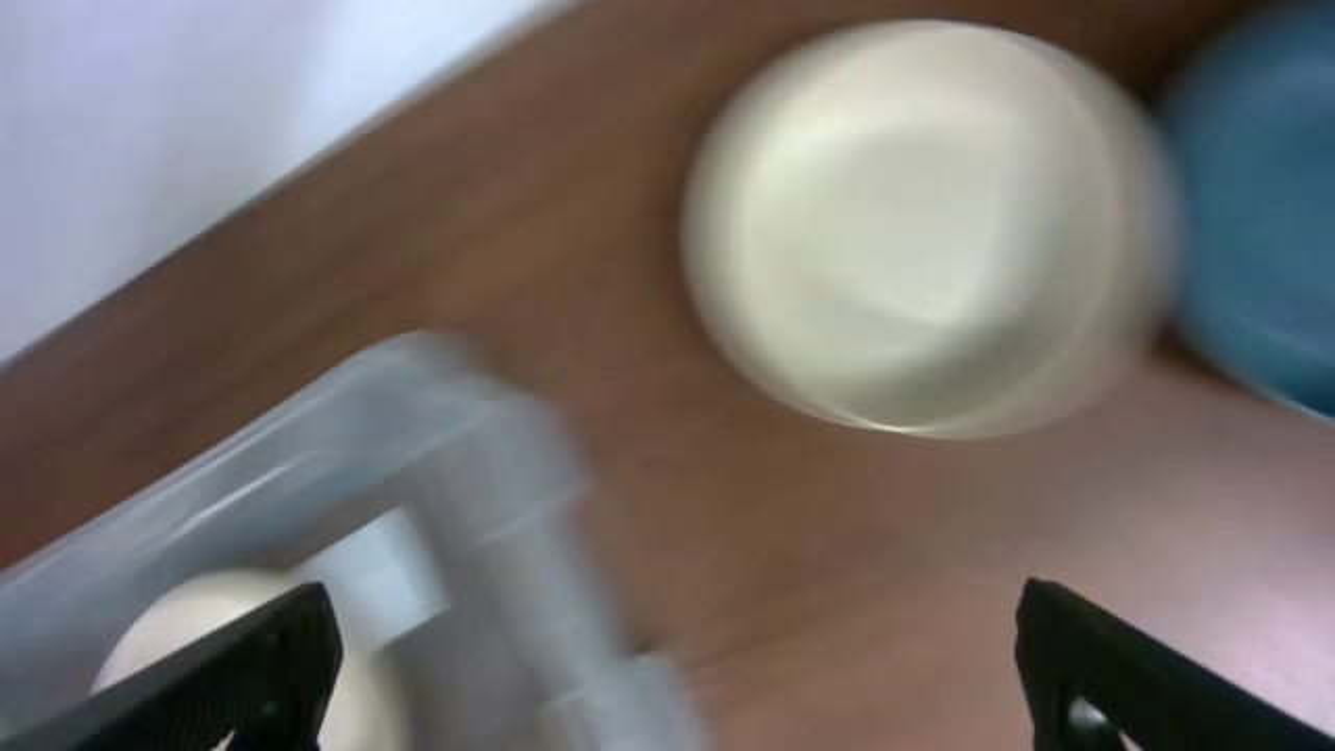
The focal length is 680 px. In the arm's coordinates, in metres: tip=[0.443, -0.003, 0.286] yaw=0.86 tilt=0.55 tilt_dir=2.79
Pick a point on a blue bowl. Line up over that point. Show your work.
Blue bowl: pixel (1248, 115)
Spot straight below the gripper: (772, 477)
Error right in the image ≈ 0.235 m
Error up in the image ≈ 0.182 m
Image right, in the arm's axes = (cos(yaw), sin(yaw)) = (cos(0.86), sin(0.86)) = (0.652, 0.758)
Image up, in the arm's axes = (-sin(yaw), cos(yaw)) = (-0.758, 0.652)
Move = error right × image right + error up × image up = 0.235 × (0.652, 0.758) + 0.182 × (-0.758, 0.652) = (0.015, 0.297) m
Goal = tip + move = (0.443, -0.003) + (0.015, 0.297) = (0.458, 0.294) m
Distance to move = √(0.015² + 0.297²) = 0.297 m
Lined up already (within 0.02 m)? 0.297 ≥ 0.02, so no
